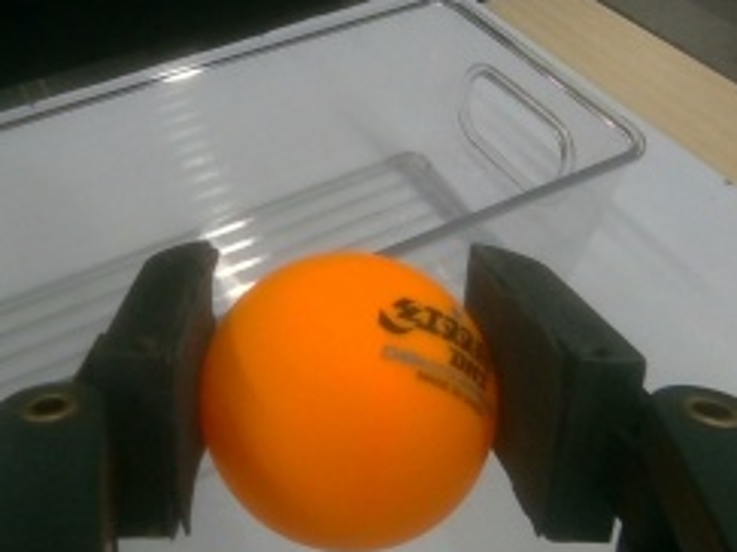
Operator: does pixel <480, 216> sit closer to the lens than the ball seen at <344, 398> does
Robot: no
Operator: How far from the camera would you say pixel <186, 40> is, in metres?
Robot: 1.214 metres
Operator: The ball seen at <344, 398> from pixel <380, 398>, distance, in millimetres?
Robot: 4 millimetres
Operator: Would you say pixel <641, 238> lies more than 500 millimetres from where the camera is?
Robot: no
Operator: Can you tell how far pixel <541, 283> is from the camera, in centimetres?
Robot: 8.8 centimetres
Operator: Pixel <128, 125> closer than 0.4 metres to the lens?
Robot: yes
